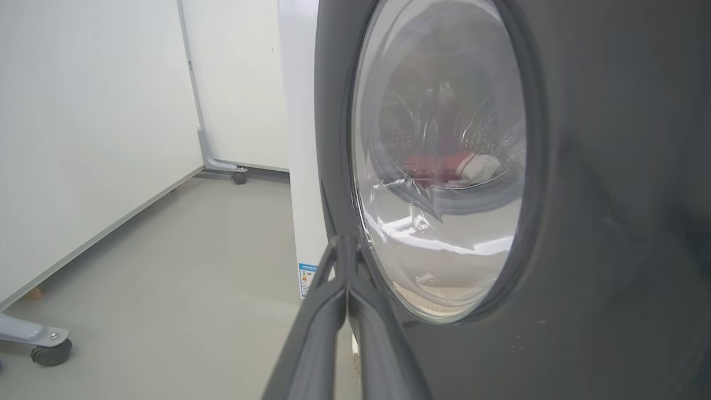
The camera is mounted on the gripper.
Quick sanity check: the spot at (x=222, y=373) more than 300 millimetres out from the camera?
yes
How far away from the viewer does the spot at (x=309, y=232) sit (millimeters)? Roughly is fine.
approximately 558 millimetres
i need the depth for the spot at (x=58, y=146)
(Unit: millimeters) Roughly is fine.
approximately 614 millimetres
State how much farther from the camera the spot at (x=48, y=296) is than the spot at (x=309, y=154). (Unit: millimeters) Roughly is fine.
approximately 166 millimetres
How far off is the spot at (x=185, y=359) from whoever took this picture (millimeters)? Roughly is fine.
approximately 537 millimetres
